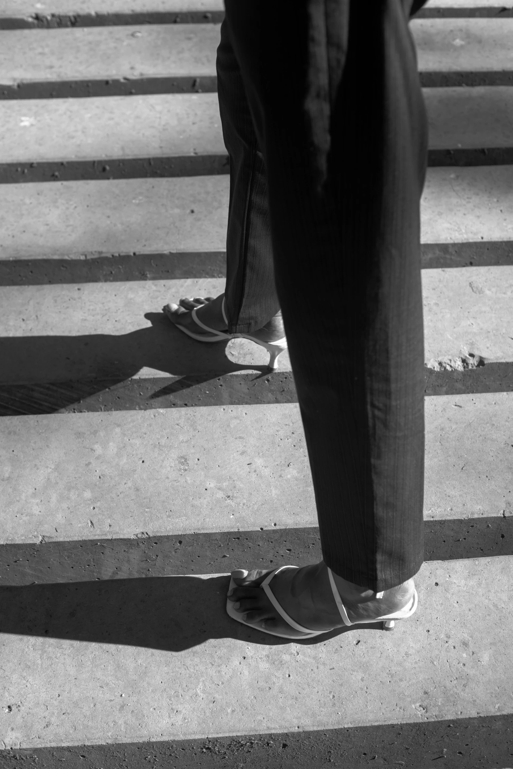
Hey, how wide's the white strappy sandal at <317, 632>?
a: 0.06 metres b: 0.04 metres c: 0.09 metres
c
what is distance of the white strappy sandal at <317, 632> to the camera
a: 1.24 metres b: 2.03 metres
a
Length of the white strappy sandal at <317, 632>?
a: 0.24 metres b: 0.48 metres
a
